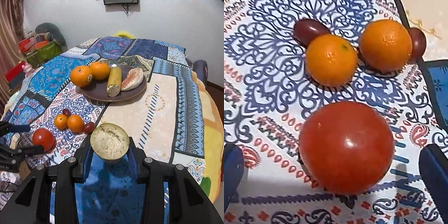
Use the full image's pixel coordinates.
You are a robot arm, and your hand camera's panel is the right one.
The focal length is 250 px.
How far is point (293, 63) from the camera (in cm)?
16.7
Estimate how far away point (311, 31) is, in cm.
17.0
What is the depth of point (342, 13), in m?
0.203
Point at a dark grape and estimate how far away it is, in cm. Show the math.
Pixel: (309, 31)
Edge pixels: (295, 38), (320, 23)
Size in the image = √((320 − 295)² + (38 − 23)²) = 29 px
Actual size ≈ 2.1 cm
Depth = focal length × actual size / size in the image = 250 × 2.1 / 29 = 18.1 cm
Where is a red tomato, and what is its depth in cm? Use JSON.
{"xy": [347, 147], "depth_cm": 10.5}
